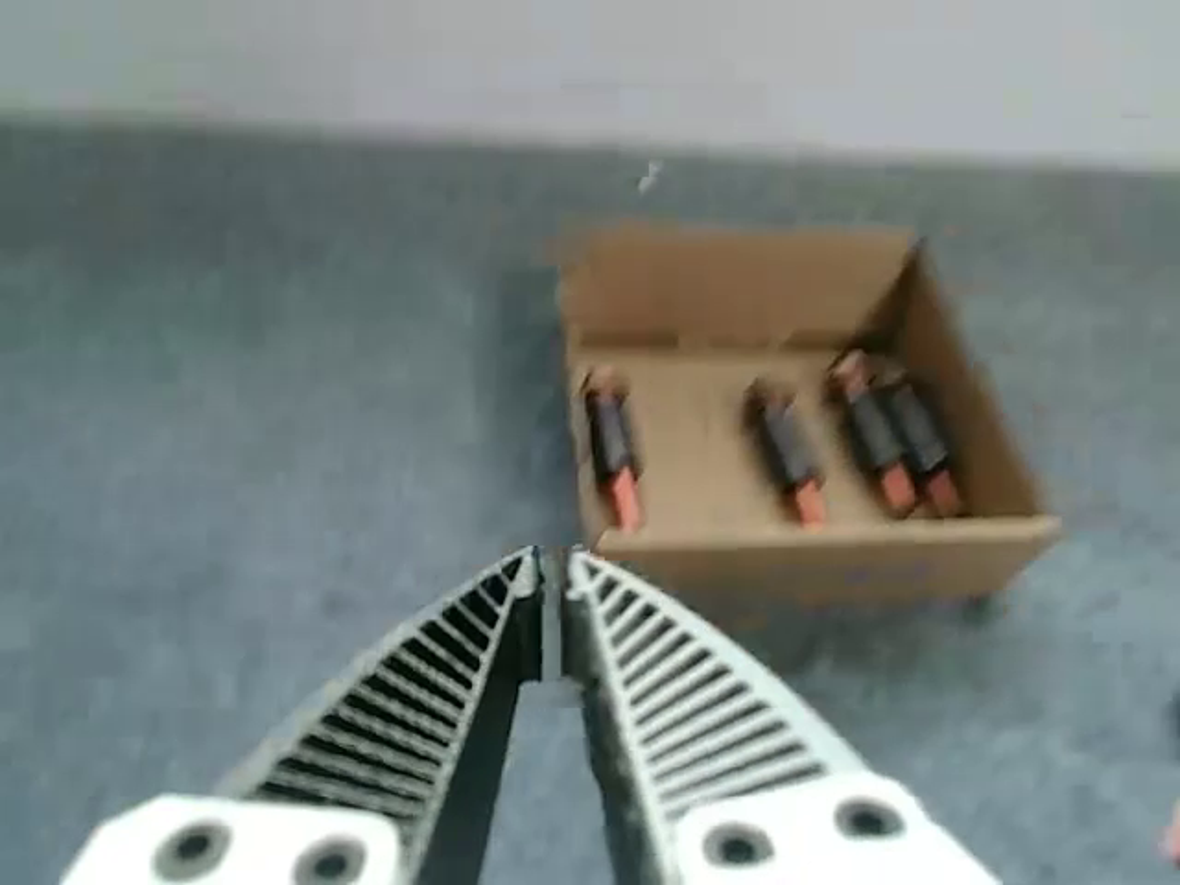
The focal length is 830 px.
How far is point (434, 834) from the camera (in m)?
0.08
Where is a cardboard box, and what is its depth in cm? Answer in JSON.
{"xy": [697, 312], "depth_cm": 35.9}
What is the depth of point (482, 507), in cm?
32.1
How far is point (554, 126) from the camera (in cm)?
46.3
